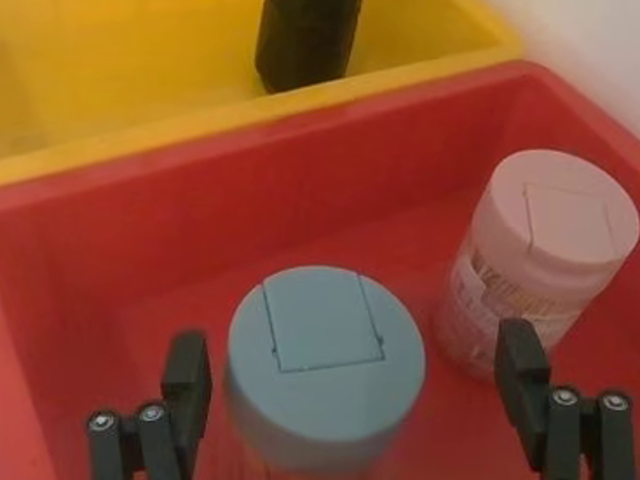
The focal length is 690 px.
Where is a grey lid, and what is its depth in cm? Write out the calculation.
Position in the image: (323, 365)
Edge pixels: (315, 472), (334, 269)
Span in the image = sqrt((334 - 315)^2 + (472 - 269)^2) = 204 px
True span: about 5.1 cm
Depth = focal length * true span / span in the image = 690 * 5.1 / 204 = 17.2 cm
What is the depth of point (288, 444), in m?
0.157
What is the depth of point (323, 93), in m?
0.257
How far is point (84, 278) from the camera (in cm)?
23.2
